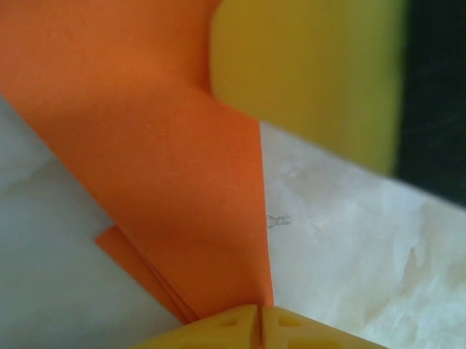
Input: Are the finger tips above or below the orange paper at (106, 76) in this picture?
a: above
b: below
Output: b
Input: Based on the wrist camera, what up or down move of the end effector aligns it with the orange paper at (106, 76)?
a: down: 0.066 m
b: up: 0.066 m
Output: b
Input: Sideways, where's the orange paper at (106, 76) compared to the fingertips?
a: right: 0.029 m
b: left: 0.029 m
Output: b
